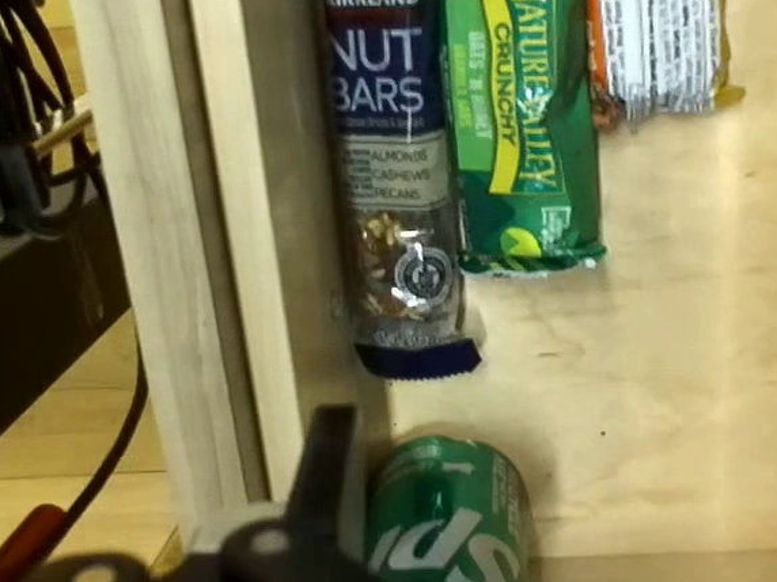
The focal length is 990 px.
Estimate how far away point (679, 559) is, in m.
0.38
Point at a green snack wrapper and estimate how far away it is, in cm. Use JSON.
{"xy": [515, 23], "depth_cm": 28.0}
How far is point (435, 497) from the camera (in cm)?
32.5
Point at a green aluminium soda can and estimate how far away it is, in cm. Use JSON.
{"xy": [448, 489], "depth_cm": 32.9}
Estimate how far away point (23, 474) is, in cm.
120.8
